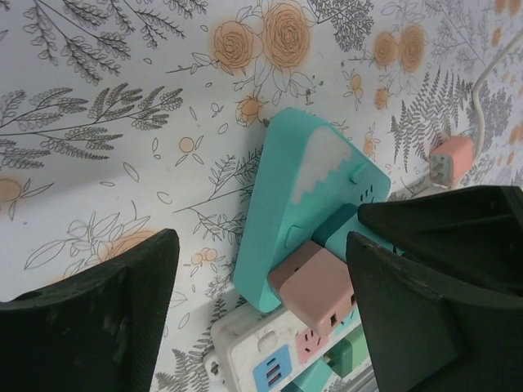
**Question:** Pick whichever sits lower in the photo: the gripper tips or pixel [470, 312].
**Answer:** Pixel [470, 312].

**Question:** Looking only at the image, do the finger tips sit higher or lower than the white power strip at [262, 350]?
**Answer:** Higher.

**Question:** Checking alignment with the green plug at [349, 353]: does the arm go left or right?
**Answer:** Right.

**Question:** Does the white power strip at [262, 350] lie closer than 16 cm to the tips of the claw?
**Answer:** Yes.

